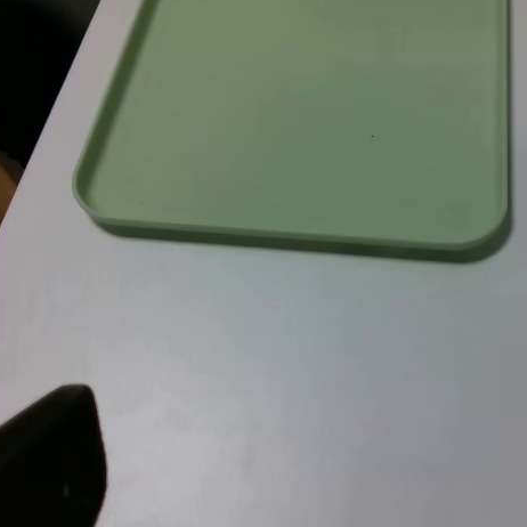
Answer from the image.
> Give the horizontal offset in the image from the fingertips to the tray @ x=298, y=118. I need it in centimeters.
4 left
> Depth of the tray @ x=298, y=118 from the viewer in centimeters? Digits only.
45
